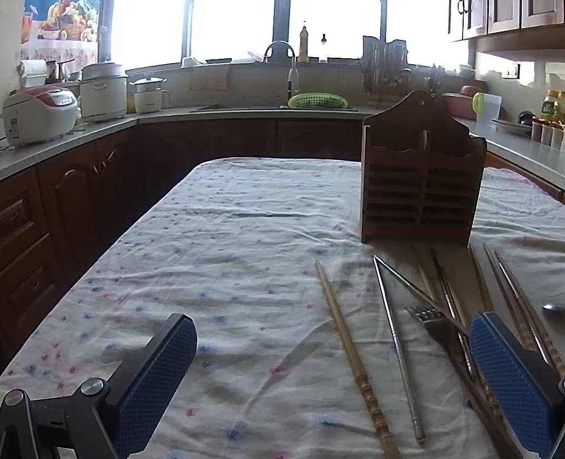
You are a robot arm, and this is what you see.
depth check: the bench at [242, 229] vs pixel [554, 343], which is farther
Reply in plain English.
The bench at [242, 229] is farther.
Looking from the camera, how much further away is pixel [111, 129] than the fork at [436, 323]? Reply in plain English.
Looks like 95.9 centimetres.
Depth to pixel [521, 103], please. Reply in plain English.
Somewhere near 132.2 centimetres.
Can you tell how much farther the camera is from pixel [317, 41] than from pixel [372, 416]? Reply in plain English.
Something like 158.1 centimetres.
What distance separates pixel [523, 243] from the camera? Reply in plain English.
The camera is 36.7 centimetres from pixel [523, 243].
Does pixel [454, 214] sit beyond the 81 centimetres mark from the camera? (Y/N)
N
If you stretched a string from pixel [521, 103] straight to pixel [523, 243], how long would it be? Reply in plain English.
About 148.2 centimetres apart.
